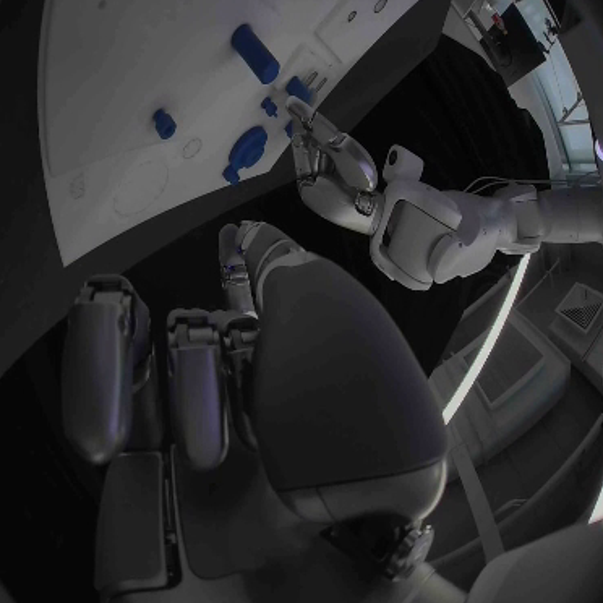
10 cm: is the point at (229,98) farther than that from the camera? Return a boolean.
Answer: true
